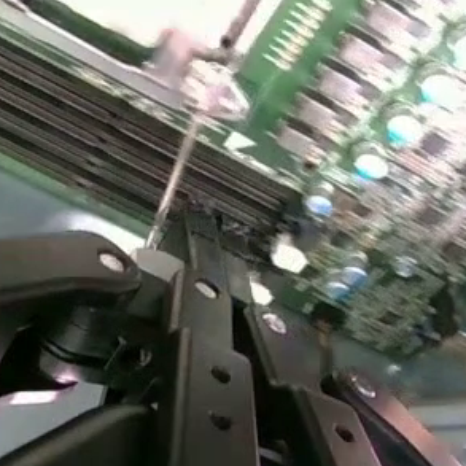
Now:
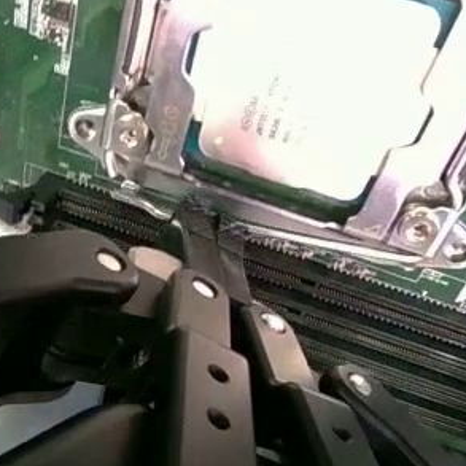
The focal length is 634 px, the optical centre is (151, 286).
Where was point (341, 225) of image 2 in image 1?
[143, 70]
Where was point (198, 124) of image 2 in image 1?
out of view
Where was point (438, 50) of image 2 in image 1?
out of view
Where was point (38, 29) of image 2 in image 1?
out of view
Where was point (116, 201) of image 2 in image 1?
out of view
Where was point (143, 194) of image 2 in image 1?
out of view
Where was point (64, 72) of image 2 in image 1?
out of view
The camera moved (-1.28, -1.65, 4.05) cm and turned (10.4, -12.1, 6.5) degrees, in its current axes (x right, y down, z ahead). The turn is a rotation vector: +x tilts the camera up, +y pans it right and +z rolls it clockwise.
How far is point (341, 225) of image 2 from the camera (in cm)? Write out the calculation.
Same point in image 1: (143, 70)
Lens distortion: small
With the camera's turn undone = (143, 70) rotated by (-10.4, 12.1, -6.5) degrees = (258, 185)
Disparity in x = 258 − 341 = -83 px
Pixels from centre = 258 − 151 = 107 px
Depth = (focal length × move right − pixels from centre × move ahead) ÷ disparity = (634 × (-1.28) − 107 × 4.05) ÷ (-83) = (-811.52 − 433.35) ÷ (-83) = -1244.87 ÷ (-83) = 15.0 cm
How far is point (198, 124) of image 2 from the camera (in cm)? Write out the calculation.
Same point in image 1: out of view, so can't triangulate
Depth ≈ 14.2 cm
